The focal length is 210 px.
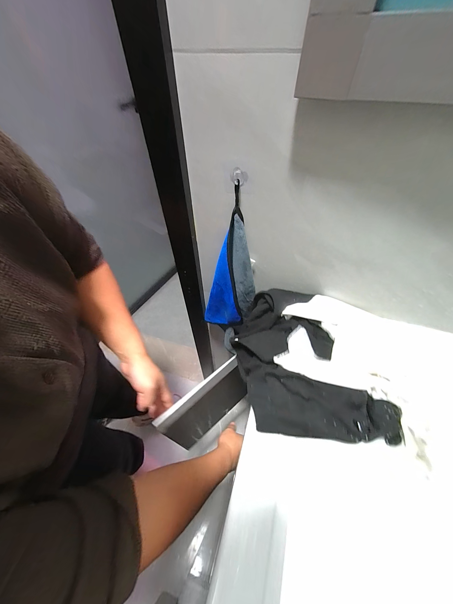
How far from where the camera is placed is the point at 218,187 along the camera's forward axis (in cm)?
34.5

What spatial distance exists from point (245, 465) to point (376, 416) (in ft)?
0.69

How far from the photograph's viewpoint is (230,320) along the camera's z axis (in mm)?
534

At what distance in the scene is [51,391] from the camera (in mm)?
210

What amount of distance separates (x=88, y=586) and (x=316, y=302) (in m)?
0.44

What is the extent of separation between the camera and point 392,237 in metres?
0.32

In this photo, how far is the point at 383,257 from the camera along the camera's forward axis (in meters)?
0.35

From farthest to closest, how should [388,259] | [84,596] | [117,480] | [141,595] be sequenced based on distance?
[141,595] > [388,259] > [117,480] > [84,596]

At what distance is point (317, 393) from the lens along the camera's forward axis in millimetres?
345

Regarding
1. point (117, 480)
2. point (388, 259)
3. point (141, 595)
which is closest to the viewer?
point (117, 480)

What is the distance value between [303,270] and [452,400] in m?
0.34

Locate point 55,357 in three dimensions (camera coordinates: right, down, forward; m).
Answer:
(-0.178, 0.058, 0.225)

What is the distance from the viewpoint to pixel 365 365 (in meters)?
0.38

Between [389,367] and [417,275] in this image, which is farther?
[389,367]

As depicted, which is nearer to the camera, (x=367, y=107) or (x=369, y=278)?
(x=367, y=107)

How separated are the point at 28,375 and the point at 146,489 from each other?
0.23 meters

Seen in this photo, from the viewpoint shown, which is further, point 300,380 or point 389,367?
point 389,367

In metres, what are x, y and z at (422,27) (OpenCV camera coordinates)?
(0.165, -0.230, 0.180)

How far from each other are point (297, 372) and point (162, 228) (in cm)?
223.9

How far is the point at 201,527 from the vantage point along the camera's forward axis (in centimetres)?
83.8

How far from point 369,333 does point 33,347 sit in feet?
1.64

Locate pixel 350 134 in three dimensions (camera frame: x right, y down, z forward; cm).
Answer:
(13.6, -18.4, 23.6)

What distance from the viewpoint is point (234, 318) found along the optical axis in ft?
1.71
